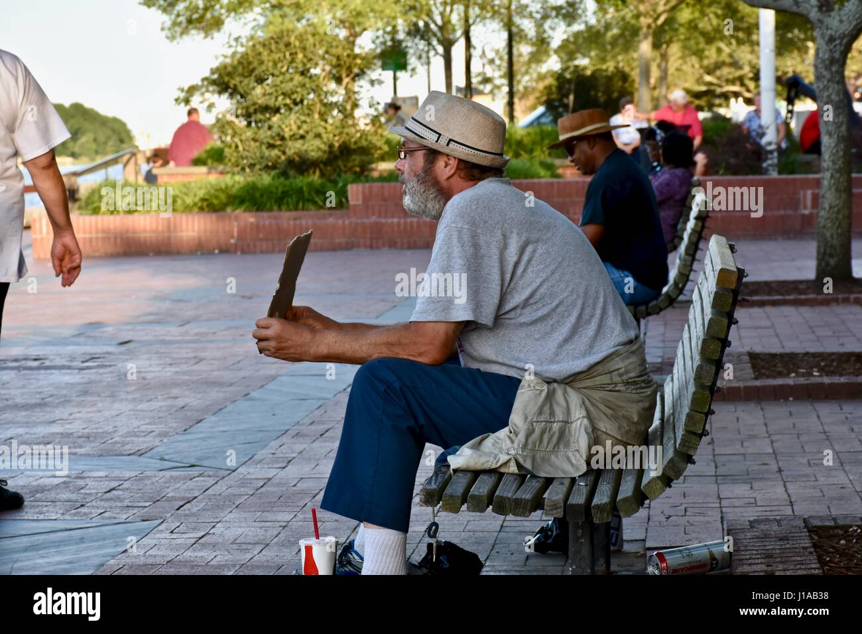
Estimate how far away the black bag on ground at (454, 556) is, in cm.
397.1
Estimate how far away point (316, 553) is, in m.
3.822
